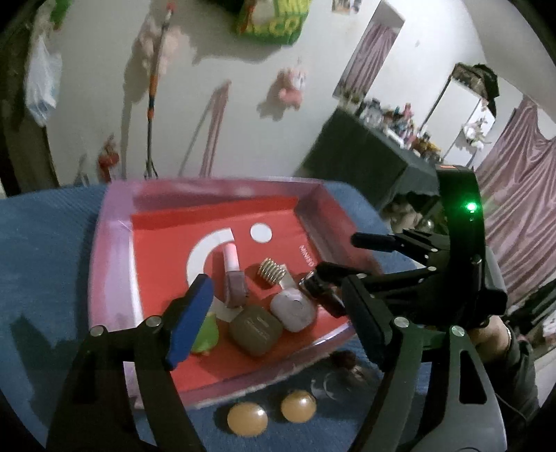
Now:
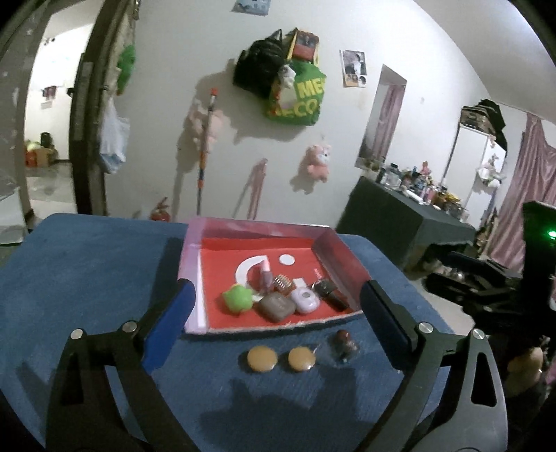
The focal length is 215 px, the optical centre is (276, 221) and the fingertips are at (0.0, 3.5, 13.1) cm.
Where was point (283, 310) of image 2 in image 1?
[266, 339]
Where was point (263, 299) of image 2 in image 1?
[234, 323]
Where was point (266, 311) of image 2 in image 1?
[242, 342]
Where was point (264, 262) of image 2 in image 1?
[230, 246]
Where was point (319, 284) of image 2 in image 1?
[311, 278]
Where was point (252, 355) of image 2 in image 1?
[233, 419]
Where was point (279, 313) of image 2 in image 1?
[261, 344]
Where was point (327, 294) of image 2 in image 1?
[323, 294]
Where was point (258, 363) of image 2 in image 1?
[244, 429]
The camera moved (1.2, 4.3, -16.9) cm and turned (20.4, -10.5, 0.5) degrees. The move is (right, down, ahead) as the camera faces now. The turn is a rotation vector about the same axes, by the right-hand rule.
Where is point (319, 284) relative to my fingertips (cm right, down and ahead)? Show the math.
Same point in image 1: (311, 278)
Lens distortion: small
With the camera's turn undone = (311, 278) rotated by (-20.4, 10.5, -0.5) degrees = (366, 379)
Disparity in y = 379 - 284 = 95 px
Pixels from centre = 379 - 221 = 158 px
Depth = (focal length × move down - pixels from centre × move ahead) / disparity = (215 × 4.3 - 158 × (-16.9)) / 95 = (924.5 - (-2670.2)) / 95 = 3594.7 / 95 = 37.8 cm
Right of the camera ≈ 7.9 cm
Down from the camera ≈ 11.5 cm
Offset = (right, down, depth) - fingertips = (7.9, 11.5, 37.8) - (0.0, 3.5, 13.1) = (7.9, 8.0, 24.7) cm
Would closing now pinch that exact spot? no
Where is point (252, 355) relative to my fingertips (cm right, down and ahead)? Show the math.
Same point in image 1: (233, 419)
Lens distortion: too large to triangulate
Depth ≈ 23.1 cm
Right of the camera ≈ -3.1 cm
Down from the camera ≈ 16.8 cm
Offset = (right, down, depth) - fingertips = (-3.1, 16.8, 23.1) - (0.0, 3.5, 13.1) = (-3.1, 13.3, 10.0) cm
Would closing now pinch that exact spot? no
